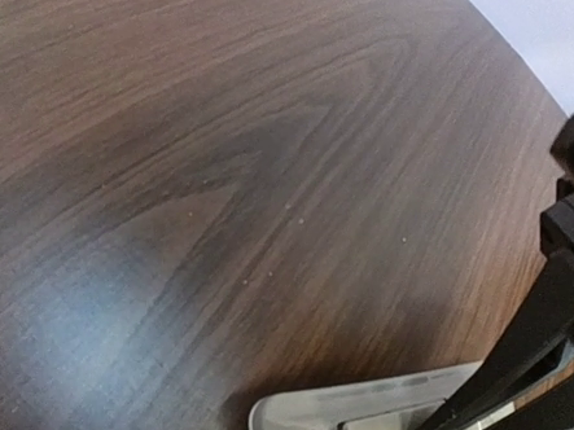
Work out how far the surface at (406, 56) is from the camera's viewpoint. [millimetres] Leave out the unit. 308
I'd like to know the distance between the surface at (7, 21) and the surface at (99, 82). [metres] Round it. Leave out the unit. 0.06
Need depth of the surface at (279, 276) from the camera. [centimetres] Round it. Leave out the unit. 17
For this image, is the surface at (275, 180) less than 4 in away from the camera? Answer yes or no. no
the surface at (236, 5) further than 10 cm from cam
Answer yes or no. yes
